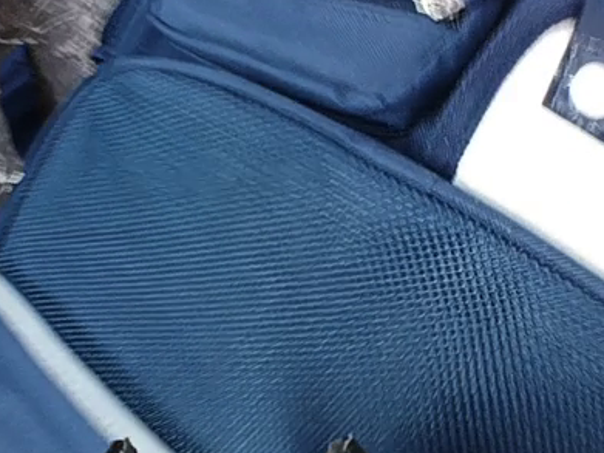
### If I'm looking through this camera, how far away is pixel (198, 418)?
13.5 centimeters.

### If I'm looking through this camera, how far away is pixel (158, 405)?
13.8 centimeters.

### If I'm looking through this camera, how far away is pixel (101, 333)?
14.8 centimeters.

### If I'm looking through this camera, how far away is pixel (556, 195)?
12.6 centimeters.

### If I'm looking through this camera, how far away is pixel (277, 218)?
14.1 centimeters.

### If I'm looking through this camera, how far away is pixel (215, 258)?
14.2 centimeters.

